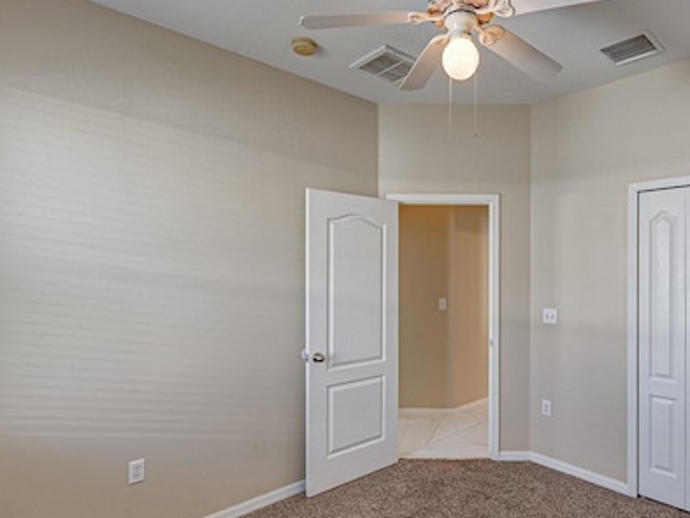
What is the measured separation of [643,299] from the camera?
9.88 feet

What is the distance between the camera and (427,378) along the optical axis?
5.33 meters

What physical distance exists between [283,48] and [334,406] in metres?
2.21

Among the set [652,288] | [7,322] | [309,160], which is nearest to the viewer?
[7,322]

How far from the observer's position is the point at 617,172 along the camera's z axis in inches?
126

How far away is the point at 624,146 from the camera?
3168 millimetres

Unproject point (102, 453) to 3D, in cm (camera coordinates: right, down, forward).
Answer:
(-112, 93, 272)

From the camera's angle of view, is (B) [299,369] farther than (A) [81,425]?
Yes

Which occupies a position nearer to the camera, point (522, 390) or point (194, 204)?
point (194, 204)

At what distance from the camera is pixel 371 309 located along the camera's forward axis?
3706 millimetres

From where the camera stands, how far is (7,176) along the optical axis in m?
2.49

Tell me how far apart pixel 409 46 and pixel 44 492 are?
278 centimetres

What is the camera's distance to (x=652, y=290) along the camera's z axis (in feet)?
9.75

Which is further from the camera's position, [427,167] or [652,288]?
[427,167]

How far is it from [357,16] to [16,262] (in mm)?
1766

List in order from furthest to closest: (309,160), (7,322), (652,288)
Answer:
(309,160) > (652,288) > (7,322)

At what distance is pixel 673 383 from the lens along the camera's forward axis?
2.85m

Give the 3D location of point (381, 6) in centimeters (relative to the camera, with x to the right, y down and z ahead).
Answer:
(19, -119, 253)

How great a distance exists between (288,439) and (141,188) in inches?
68.2

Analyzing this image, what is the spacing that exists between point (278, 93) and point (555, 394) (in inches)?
109

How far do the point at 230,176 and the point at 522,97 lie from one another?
2.05 m

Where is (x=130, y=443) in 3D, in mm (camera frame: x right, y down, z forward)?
(-1033, 920, 2806)

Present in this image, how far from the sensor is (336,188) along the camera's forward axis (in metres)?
3.69
